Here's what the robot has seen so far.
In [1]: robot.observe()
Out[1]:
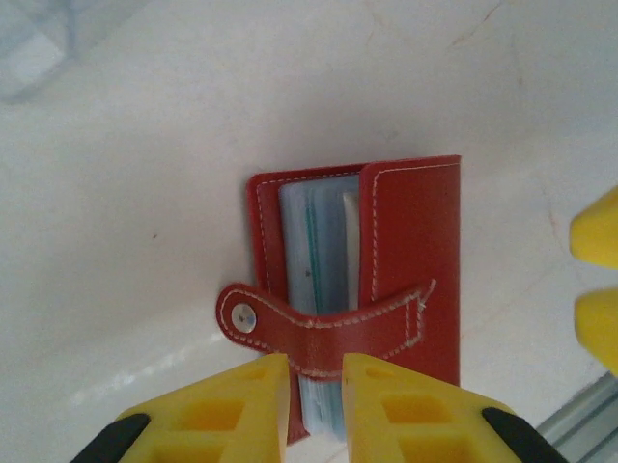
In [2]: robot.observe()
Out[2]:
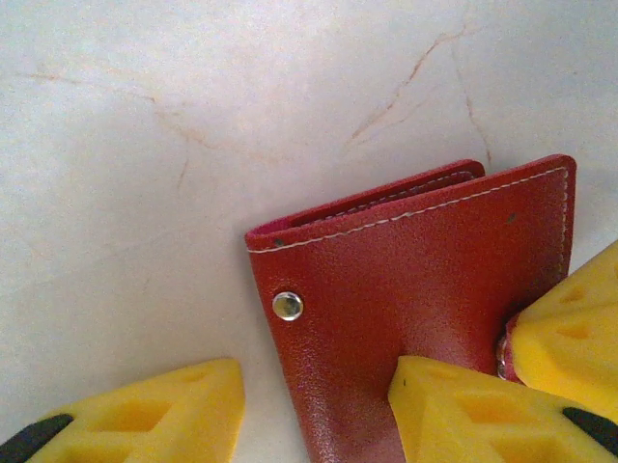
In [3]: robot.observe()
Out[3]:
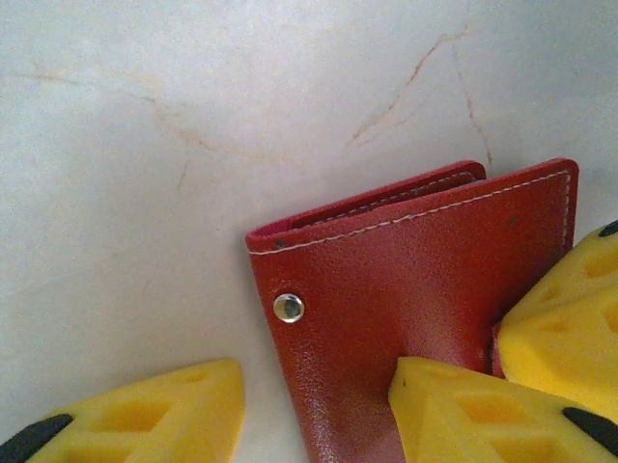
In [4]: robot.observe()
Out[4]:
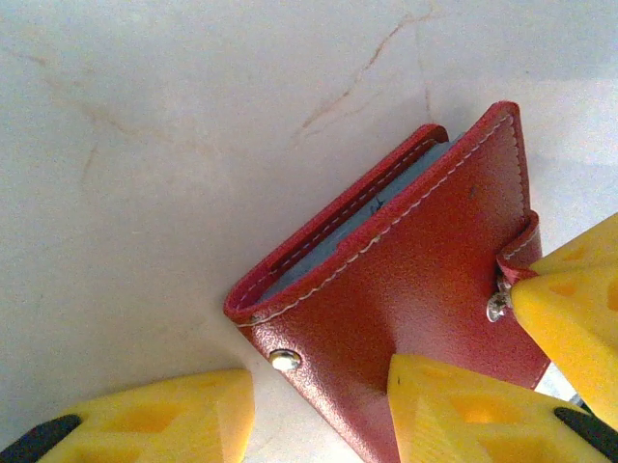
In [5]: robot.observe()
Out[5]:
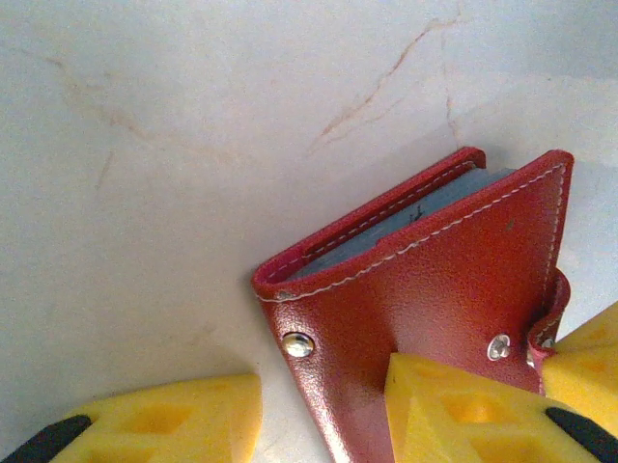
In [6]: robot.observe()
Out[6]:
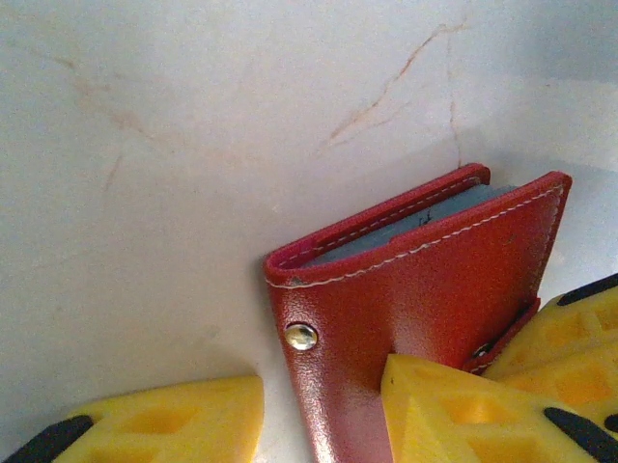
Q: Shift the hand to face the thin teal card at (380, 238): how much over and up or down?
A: 12 mm right, 38 mm up.
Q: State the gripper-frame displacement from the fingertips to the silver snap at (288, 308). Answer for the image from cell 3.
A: 6 mm left, 22 mm up, 4 mm back.
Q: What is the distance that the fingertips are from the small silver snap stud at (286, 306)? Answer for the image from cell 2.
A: 24 mm.
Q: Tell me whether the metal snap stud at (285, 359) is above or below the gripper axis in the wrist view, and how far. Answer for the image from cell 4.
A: 14 mm up.
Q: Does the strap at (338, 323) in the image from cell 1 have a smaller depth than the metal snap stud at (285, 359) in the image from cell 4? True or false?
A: False.
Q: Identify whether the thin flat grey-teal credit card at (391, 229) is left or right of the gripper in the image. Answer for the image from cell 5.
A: Right.
